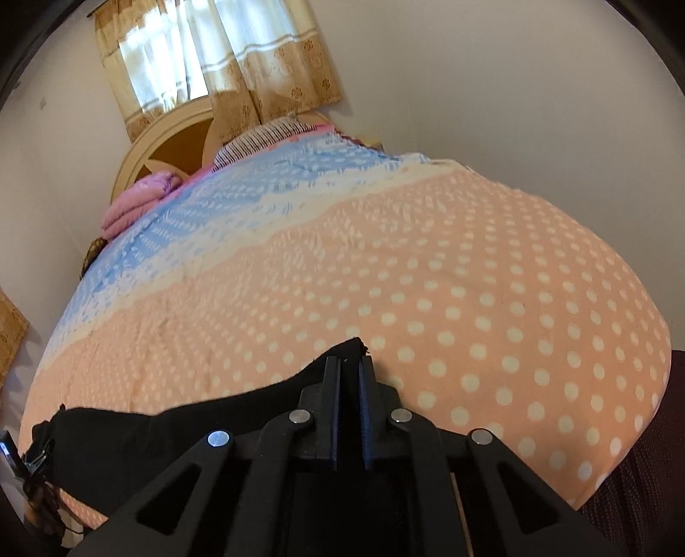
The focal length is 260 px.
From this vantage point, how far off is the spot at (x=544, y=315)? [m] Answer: 0.131 meters.
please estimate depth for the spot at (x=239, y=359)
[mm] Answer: 201 millimeters.
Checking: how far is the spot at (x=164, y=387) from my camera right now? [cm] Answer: 21.5 centimeters.
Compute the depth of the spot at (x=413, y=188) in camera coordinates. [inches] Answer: 13.4 inches.
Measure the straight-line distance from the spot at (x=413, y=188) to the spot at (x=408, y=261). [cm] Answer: 18.9 centimeters.
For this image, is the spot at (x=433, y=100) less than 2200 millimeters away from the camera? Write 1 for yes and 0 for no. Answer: 1
